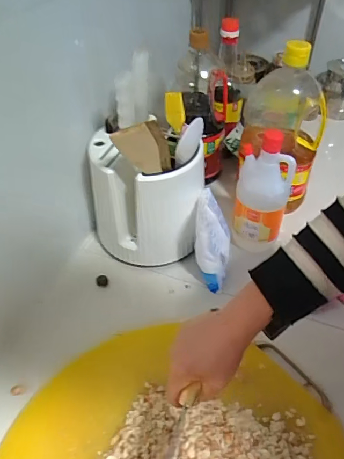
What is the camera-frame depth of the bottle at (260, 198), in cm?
65.2
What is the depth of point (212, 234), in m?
0.625
